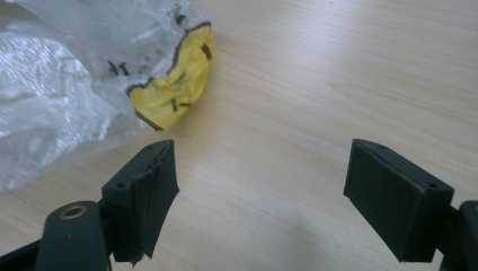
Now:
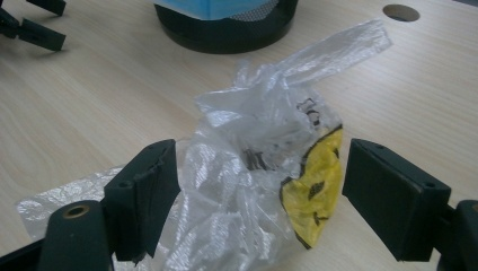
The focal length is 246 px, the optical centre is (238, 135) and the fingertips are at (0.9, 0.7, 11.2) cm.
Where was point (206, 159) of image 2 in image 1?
[15, 47]
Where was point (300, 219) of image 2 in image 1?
[156, 109]
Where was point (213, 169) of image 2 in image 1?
[23, 55]
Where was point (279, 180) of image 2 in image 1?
[138, 82]
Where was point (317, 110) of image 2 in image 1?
[184, 14]
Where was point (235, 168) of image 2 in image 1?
[55, 54]
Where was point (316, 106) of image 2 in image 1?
[181, 10]
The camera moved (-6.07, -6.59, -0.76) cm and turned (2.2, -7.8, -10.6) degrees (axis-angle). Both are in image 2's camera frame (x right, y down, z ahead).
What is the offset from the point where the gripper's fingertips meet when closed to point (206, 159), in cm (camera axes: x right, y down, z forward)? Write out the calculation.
In image 1: (15, 47)
Lens distortion: small
Without the rotation = (15, 47) rotated by (-2.2, 7.8, 10.6) degrees = (88, 33)
Parallax in y = 33 - 159 = -126 px
Pixels from centre = 33 - 135 = -102 px
Depth = (focal length * move down - pixels from centre * move ahead) / parallax = (246 * (-6.59) - (-102) * (-0.76)) / (-126) = (-1621.14 - 77.52) / (-126) = -1698.66 / (-126) = 13.5 cm
Right of the camera = (x - centre x) * depth / focal length = (206 - 238) * 13.5 / 246 = -1.8 cm
Down from the camera = (y - centre y) * depth / focal length = (159 - 135) * 13.5 / 246 = 1.3 cm
From the fingertips = (right, down, depth) - fingertips = (-1.8, 1.3, 13.5) - (0.9, 0.7, 11.2) = (-2.7, 0.6, 2.3) cm
Between the fingers? no
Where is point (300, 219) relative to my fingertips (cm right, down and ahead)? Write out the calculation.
In image 1: (156, 109)
Lens distortion: small
Without the rotation = (156, 109) rotated by (-2.2, 7.8, 10.6) degrees = (197, 108)
Parallax in y = 108 - 219 = -111 px
Pixels from centre = 108 - 135 = -27 px
Depth = (focal length * move down - pixels from centre * move ahead) / parallax = (246 * (-6.59) - (-27) * (-0.76)) / (-111) = (-1621.14 - 20.52) / (-111) = -1641.66 / (-111) = 14.8 cm
Right of the camera = (x - centre x) * depth / focal length = (300 - 238) * 14.8 / 246 = 3.7 cm
Down from the camera = (y - centre y) * depth / focal length = (219 - 135) * 14.8 / 246 = 5.1 cm
From the fingertips = (right, down, depth) - fingertips = (3.7, 5.1, 14.8) - (0.9, 0.7, 11.2) = (2.8, 4.4, 3.6) cm
Between the fingers? no
